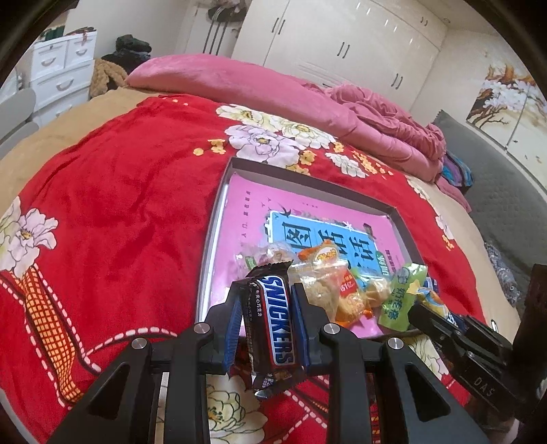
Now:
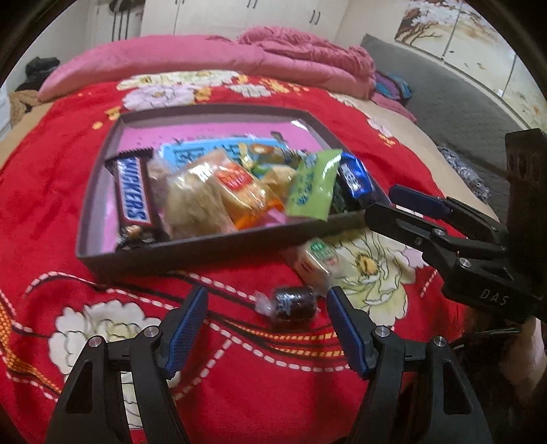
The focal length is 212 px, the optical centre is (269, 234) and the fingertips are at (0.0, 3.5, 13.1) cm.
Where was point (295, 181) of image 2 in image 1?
[388, 293]
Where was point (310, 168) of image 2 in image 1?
[402, 283]
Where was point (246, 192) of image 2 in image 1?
[350, 299]
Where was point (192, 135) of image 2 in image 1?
[299, 208]
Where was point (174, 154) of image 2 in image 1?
[283, 227]
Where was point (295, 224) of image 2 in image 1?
[384, 337]
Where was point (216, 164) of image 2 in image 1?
[329, 263]
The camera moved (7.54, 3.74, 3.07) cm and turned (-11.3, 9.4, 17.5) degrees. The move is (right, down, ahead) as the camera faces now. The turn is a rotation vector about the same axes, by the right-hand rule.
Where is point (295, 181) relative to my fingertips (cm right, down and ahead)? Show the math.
Same point in image 1: (388, 293)
Lens distortion: too large to triangulate
Estimated depth ~ 19.2 cm
Right of the camera ~ 2.5 cm
Down from the camera ~ -4.9 cm
From the fingertips = (right, down, depth) - fingertips = (2.5, -4.9, 19.2) - (0.0, 3.5, 13.1) = (2.5, -8.4, 6.1) cm
If I closed now, would that point be between the fingertips? no
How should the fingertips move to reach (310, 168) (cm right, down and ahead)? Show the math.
Same point in image 1: (402, 283)
Lens distortion: too large to triangulate
Estimated depth ~ 19.1 cm
Right of the camera ~ 3.9 cm
Down from the camera ~ -6.3 cm
From the fingertips = (right, down, depth) - fingertips = (3.9, -6.3, 19.1) - (0.0, 3.5, 13.1) = (3.9, -9.8, 6.0) cm
If I closed now, would that point be between the fingertips? no
